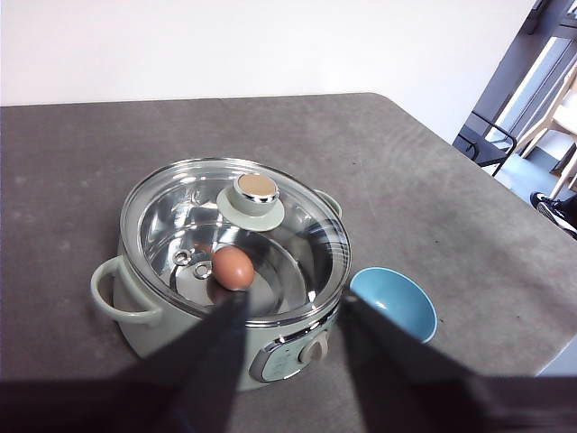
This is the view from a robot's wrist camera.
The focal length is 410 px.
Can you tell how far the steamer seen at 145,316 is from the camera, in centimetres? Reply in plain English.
The distance between the lens and the steamer seen at 145,316 is 34.7 centimetres.
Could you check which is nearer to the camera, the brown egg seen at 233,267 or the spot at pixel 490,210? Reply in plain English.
Of the brown egg seen at 233,267 and the spot at pixel 490,210, nearest the camera position is the brown egg seen at 233,267.
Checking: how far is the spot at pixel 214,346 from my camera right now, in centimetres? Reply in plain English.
The camera sees the spot at pixel 214,346 at a depth of 9.1 centimetres.
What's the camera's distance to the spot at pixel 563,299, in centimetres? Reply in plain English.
The spot at pixel 563,299 appears at a camera distance of 72.0 centimetres.
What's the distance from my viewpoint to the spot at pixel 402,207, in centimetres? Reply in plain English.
The camera is separated from the spot at pixel 402,207 by 79.2 centimetres.
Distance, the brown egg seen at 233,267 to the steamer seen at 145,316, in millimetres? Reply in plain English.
The distance from the brown egg seen at 233,267 to the steamer seen at 145,316 is 129 millimetres.
